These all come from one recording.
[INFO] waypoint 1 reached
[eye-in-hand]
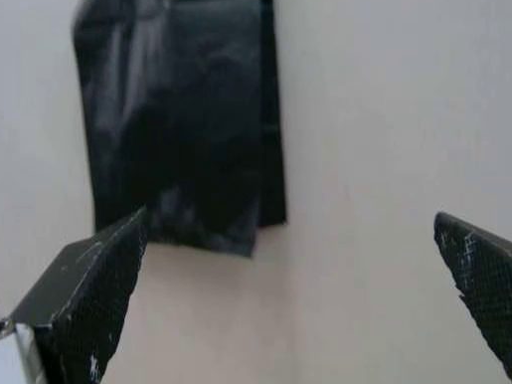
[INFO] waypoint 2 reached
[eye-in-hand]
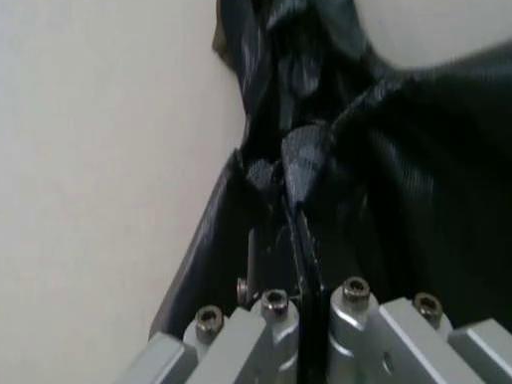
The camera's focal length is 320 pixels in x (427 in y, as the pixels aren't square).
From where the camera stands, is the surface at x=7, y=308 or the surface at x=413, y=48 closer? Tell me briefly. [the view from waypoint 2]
The surface at x=413, y=48 is nearer the lens.
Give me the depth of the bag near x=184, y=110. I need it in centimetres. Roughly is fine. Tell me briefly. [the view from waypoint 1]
Approximately 45 cm.
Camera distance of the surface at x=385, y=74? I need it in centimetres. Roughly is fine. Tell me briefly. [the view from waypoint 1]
The camera is 42 cm from the surface at x=385, y=74.
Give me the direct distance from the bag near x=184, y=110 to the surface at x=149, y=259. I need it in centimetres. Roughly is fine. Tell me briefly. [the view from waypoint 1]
Close to 24 cm.
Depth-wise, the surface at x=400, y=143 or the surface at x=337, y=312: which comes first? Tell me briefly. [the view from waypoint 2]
The surface at x=337, y=312 is closer.
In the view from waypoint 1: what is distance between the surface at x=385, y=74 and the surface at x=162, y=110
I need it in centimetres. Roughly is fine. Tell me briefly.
Approximately 30 cm.
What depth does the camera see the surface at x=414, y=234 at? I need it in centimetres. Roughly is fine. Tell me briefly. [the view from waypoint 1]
About 44 cm from the camera.
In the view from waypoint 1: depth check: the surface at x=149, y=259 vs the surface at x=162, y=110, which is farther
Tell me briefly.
Looks like the surface at x=149, y=259.
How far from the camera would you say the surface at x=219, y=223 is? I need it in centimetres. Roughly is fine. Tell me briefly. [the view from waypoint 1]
Close to 46 cm.
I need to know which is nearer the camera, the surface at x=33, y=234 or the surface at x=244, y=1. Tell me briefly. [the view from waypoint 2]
The surface at x=244, y=1 is nearer.
